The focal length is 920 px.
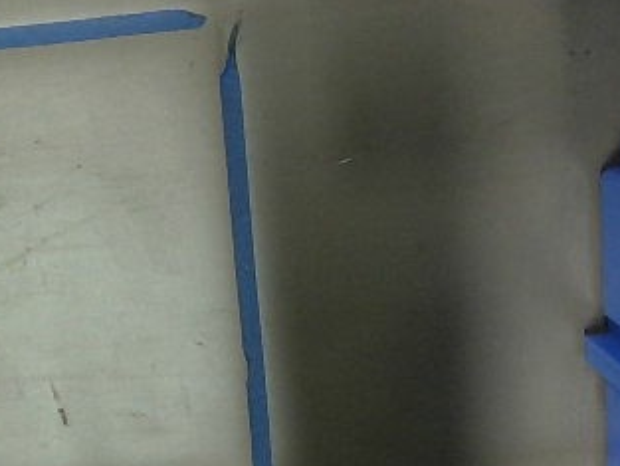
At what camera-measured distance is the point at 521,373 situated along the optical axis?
47.9 cm

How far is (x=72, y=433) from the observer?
0.47m

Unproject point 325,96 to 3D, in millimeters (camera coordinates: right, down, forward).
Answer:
(7, -65, 444)

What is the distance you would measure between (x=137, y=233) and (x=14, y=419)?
12.0 centimetres

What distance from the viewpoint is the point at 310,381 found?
0.47 meters

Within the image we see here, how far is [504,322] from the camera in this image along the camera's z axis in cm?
47.3

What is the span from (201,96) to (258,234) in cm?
7.4

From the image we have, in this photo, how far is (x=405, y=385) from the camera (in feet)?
1.56

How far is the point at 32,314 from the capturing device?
1.492ft

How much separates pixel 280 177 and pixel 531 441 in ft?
0.62

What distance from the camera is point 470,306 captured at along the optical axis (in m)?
0.47

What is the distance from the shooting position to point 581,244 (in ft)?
1.53

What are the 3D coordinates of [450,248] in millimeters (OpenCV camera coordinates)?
(69, 8, 464)

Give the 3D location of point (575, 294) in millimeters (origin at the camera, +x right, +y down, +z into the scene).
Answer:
(130, 31, 472)

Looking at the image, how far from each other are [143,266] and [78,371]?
6.6 cm

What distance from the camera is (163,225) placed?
450 millimetres

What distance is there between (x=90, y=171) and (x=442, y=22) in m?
0.18

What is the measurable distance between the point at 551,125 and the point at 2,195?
26.8cm
